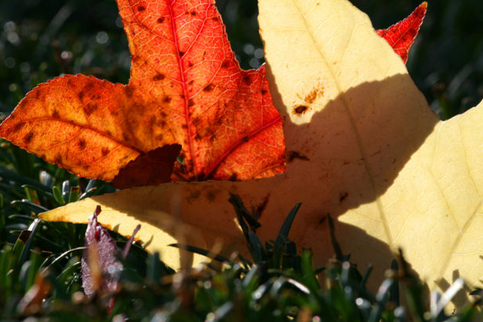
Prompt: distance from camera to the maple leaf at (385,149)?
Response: About 18.4 cm.

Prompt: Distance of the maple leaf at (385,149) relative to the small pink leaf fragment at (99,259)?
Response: Close to 5.2 cm.

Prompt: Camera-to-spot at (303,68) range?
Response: That's 18.3 cm.

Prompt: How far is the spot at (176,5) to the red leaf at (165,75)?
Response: Somewhere around 1.3 cm.

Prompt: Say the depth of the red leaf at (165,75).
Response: Estimated at 18.8 cm.

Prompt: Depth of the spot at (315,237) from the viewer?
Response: It's 18.8 cm away.

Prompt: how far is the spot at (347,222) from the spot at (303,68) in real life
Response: About 2.8 cm.

